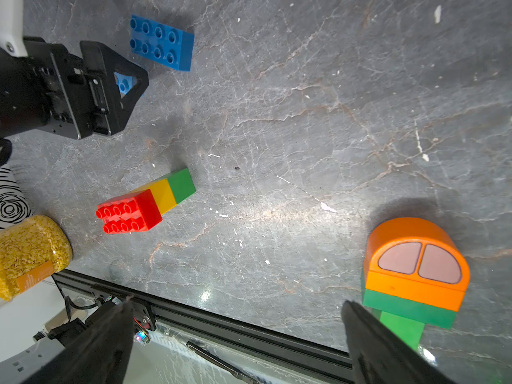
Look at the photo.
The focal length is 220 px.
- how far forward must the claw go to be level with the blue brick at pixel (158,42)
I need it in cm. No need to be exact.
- 19 cm
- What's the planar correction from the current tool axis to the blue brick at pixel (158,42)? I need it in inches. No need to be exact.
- Left by 3 in, then up by 5 in
